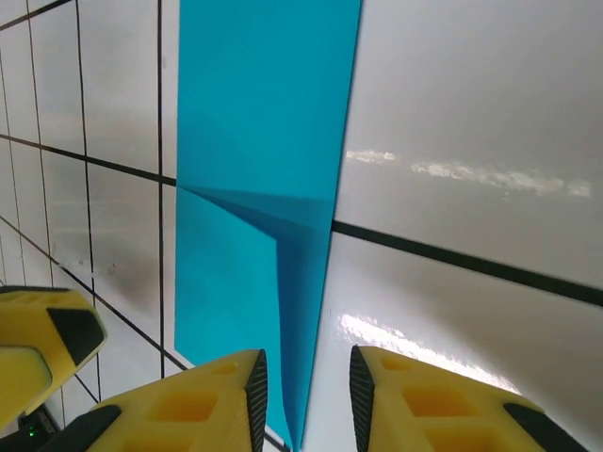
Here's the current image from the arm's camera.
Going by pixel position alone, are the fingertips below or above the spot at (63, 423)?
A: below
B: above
B: above

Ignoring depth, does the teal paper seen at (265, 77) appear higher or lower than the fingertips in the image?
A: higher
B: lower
A: higher

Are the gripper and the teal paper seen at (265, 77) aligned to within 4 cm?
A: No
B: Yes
A: No

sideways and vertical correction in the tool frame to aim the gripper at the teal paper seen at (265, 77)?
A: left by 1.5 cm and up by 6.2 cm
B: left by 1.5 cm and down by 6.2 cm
A: left by 1.5 cm and up by 6.2 cm

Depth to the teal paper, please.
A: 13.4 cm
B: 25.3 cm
A: 13.4 cm

